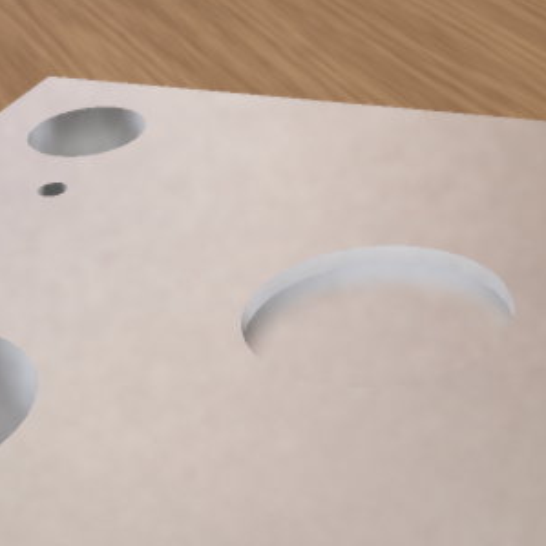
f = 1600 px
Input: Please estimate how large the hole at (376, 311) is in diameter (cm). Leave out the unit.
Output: 4.5
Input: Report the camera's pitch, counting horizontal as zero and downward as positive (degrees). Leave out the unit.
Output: 29
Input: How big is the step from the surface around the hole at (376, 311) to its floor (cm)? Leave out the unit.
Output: 0.3
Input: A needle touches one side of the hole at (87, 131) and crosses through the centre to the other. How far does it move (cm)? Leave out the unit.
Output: 2.5
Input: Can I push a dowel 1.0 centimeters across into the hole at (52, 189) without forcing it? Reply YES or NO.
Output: NO
